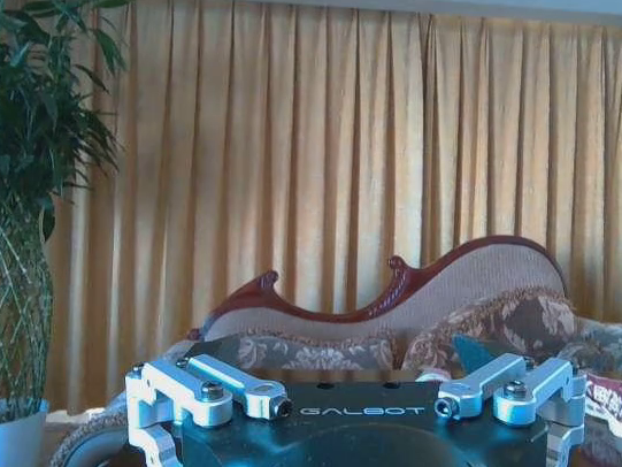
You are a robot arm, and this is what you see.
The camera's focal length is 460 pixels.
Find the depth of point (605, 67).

approx. 266.4 cm

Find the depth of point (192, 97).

approx. 251.2 cm

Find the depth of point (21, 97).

approx. 173.0 cm

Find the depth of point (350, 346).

approx. 178.7 cm

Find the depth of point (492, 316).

approx. 175.8 cm

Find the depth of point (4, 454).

approx. 169.5 cm

